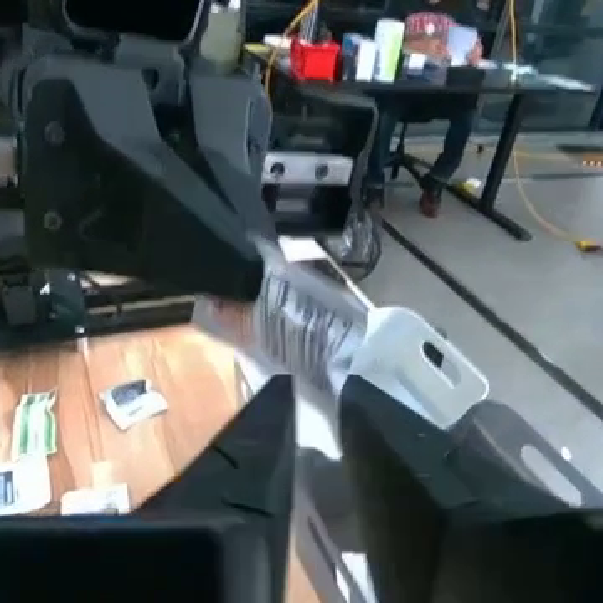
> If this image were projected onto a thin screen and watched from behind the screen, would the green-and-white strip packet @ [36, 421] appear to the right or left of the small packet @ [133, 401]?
right
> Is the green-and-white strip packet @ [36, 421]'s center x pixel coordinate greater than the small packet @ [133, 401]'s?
no
